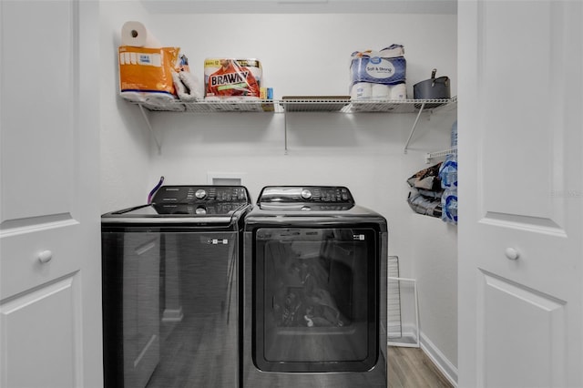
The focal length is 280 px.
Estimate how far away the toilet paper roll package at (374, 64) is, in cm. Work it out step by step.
Endpoints: (349, 64), (406, 64)
Physical size: about 37.8 cm
Size in the image = 406 - 349 = 57 px
Depth = focal length * physical size / size in the image = 280 * 37.8 / 57 = 185.7 cm
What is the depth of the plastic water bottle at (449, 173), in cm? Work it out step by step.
Endpoints: (448, 155), (447, 188)
Physical size: about 19.0 cm
Size in the image = sqrt((448 - 447)^2 + (188 - 155)^2) = 33 px
Depth = focal length * physical size / size in the image = 280 * 19.0 / 33 = 161.2 cm
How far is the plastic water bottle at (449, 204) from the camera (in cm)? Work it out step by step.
Endpoints: (449, 188), (449, 222)
Physical size: about 18.9 cm
Size in the image = 222 - 188 = 34 px
Depth = focal length * physical size / size in the image = 280 * 18.9 / 34 = 155.6 cm
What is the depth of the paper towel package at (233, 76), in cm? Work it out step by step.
Endpoints: (203, 78), (262, 78)
Physical size: about 38.2 cm
Size in the image = 262 - 203 = 59 px
Depth = focal length * physical size / size in the image = 280 * 38.2 / 59 = 181.3 cm
